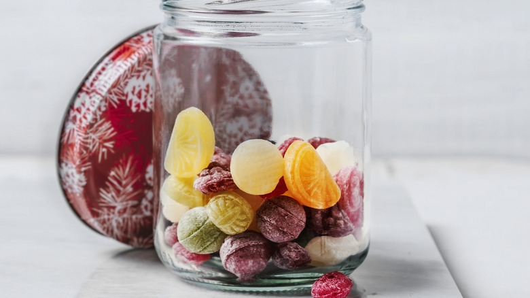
object length the red jar lid seen at (128, 128):
8.8 cm
max dimension of the pile of candy seen at (259, 200):
6.8 cm
the red candy seen at (351, 193) overall length:
2.2 cm
the green candy seen at (199, 232) real width:
1.7 cm
distance the green candy seen at (199, 232) to the red candy seen at (351, 193):
5.7 cm
the white candy seen at (331, 250) z distance from camera:
37.4 cm
